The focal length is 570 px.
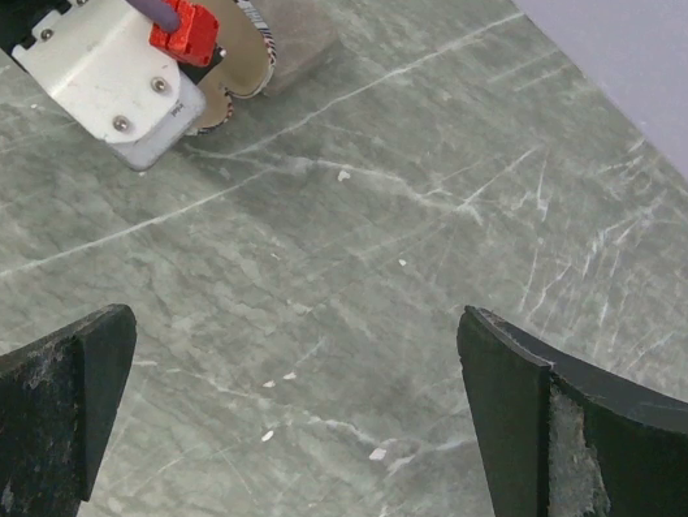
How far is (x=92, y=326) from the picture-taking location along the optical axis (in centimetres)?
12.2

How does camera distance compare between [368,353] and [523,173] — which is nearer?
[368,353]

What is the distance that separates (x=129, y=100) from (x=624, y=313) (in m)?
0.427

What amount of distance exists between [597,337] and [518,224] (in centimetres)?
11.1

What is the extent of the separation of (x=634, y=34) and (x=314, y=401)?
0.399 metres

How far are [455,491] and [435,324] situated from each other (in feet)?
0.373

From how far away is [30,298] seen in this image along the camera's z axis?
12.79 inches

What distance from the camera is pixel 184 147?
14.92 inches

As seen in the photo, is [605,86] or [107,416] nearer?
[107,416]

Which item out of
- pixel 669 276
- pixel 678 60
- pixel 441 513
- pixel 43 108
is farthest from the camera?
pixel 669 276

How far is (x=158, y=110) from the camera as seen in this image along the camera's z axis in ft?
0.676

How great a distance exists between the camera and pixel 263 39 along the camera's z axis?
0.343m

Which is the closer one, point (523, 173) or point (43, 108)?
point (43, 108)

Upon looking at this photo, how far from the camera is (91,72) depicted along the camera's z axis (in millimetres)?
192

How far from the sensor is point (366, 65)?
44.6 cm

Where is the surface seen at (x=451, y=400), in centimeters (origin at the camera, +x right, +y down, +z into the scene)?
(7.6, 10.0, 40.5)

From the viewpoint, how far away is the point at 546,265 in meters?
0.461

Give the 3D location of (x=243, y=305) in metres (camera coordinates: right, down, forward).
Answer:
(-0.066, 0.031, 0.368)

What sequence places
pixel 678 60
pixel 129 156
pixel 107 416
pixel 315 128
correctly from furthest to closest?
pixel 678 60
pixel 315 128
pixel 129 156
pixel 107 416

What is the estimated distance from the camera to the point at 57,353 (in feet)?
0.345

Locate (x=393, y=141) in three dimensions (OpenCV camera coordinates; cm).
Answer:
(3.8, -9.1, 43.8)

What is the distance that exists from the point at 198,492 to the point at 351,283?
166 millimetres

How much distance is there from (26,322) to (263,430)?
6.14 inches
